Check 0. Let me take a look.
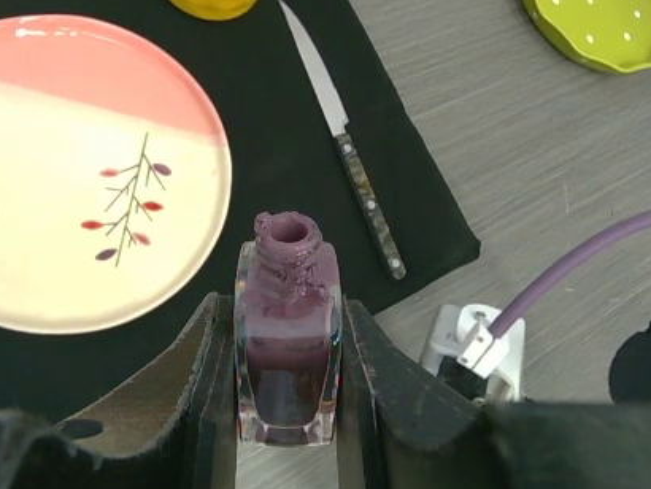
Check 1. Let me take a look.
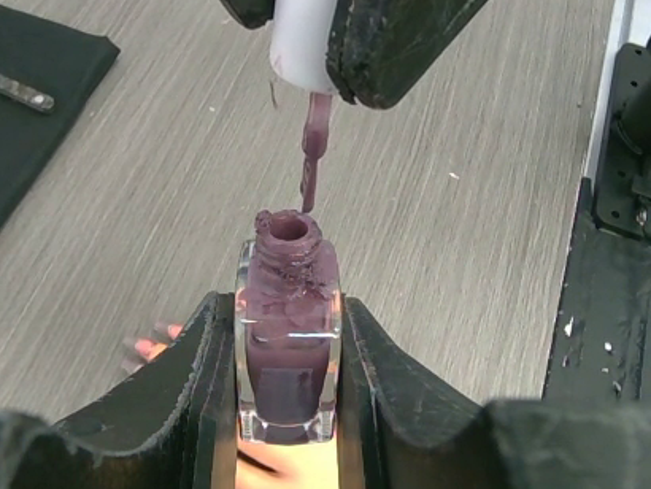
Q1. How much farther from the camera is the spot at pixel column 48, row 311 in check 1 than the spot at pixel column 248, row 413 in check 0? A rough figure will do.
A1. 27 centimeters

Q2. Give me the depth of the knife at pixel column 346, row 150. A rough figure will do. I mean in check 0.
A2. About 46 centimeters

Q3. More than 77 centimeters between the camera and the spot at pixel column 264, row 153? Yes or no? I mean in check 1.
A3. No

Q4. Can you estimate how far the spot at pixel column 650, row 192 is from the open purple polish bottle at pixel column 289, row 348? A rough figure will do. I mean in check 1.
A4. About 45 centimeters

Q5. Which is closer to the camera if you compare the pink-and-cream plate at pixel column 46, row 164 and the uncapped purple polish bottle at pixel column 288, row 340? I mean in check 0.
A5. The uncapped purple polish bottle

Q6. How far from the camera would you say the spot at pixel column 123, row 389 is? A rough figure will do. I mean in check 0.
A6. About 9 centimeters

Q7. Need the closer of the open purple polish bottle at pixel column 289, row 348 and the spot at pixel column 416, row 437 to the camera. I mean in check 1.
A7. The spot at pixel column 416, row 437

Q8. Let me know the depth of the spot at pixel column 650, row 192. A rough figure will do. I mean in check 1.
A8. About 48 centimeters

